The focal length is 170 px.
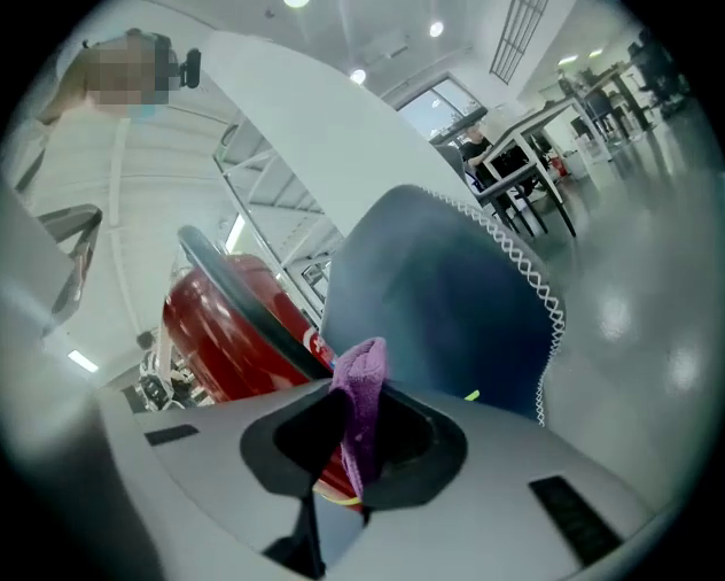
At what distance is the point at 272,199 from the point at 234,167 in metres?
0.276

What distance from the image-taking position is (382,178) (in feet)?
0.940

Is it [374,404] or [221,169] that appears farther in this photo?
[221,169]

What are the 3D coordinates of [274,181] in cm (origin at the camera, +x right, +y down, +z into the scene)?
(-45.9, -57.4, 77.2)

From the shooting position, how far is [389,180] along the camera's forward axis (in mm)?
284

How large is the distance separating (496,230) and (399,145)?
26.0 centimetres

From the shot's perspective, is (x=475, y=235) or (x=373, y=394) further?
(x=475, y=235)

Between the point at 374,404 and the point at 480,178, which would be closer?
the point at 374,404

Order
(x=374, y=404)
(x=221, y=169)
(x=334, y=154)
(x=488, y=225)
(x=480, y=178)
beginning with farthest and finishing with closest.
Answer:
(x=480, y=178)
(x=221, y=169)
(x=334, y=154)
(x=488, y=225)
(x=374, y=404)

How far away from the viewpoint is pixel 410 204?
0.636 feet

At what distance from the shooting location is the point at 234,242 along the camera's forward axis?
96.00 inches

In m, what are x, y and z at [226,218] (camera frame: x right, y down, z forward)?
(-2.211, -1.186, 2.287)

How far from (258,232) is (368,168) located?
662 mm

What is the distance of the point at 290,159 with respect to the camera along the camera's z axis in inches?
13.03

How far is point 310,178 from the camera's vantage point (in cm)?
33.2

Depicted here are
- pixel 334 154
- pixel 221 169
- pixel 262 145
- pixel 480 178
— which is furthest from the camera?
pixel 480 178

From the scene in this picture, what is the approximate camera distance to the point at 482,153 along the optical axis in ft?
4.592

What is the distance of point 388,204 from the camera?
22.5 centimetres

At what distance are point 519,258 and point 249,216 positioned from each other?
3.175 feet

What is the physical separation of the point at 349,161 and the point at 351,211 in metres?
0.102

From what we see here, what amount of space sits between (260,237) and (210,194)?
211.6cm

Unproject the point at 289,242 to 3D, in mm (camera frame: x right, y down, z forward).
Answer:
(-1990, -1312, 4457)

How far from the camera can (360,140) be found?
0.274 meters
